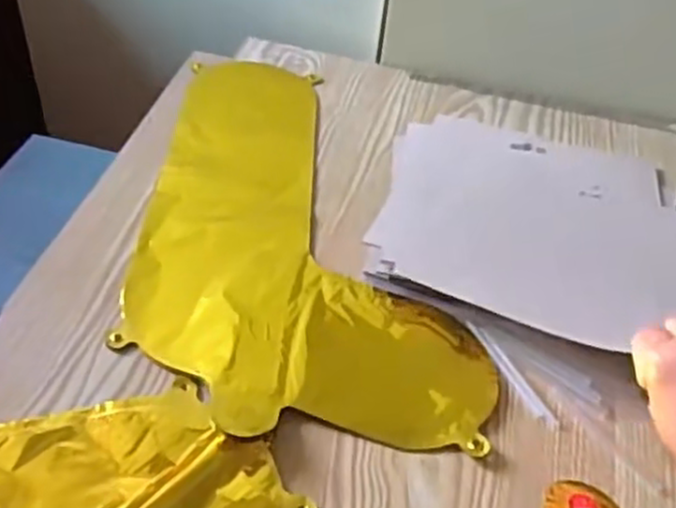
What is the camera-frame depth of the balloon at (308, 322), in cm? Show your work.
Edge pixels: (249, 62), (249, 438)
Actual size parallel to the image plane ≈ 29.0 cm
Size in the image = 438 − 62 = 376 px
Focal length ≈ 730 px
Distance from the camera = focal length × actual size / size in the image = 730 × 29.0 / 376 = 56.3 cm
